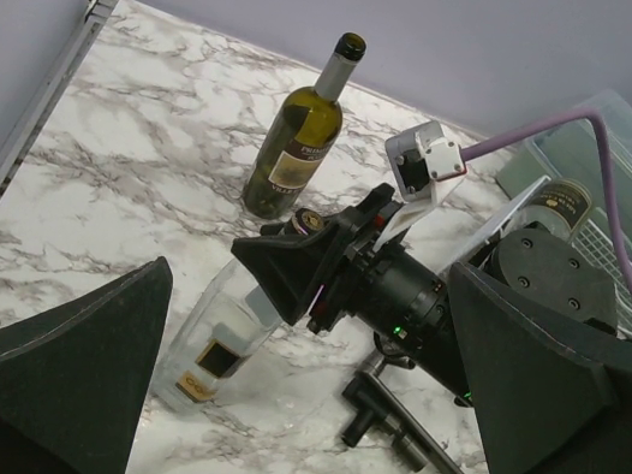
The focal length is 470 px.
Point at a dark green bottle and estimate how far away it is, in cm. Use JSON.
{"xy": [297, 147], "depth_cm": 54.0}
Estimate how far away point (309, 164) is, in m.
0.56
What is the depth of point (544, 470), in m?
0.08
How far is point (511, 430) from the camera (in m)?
0.10
